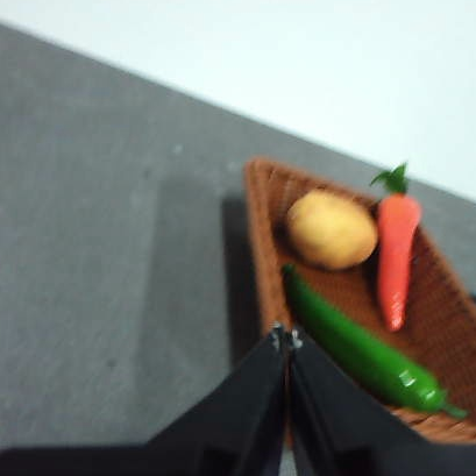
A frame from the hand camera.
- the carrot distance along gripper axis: 35.2 cm
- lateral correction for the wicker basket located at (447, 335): Right 12.6 cm
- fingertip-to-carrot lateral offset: Right 10.4 cm
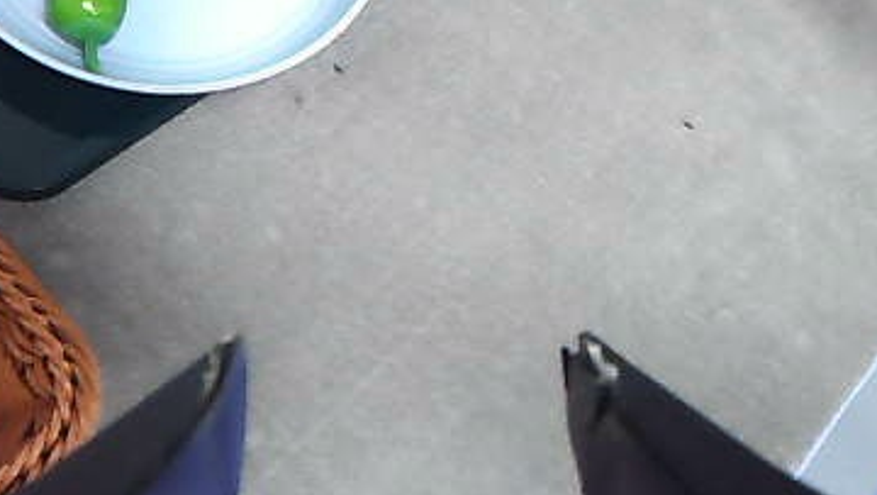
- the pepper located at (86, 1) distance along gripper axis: 32.1 cm
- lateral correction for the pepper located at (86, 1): Left 13.0 cm
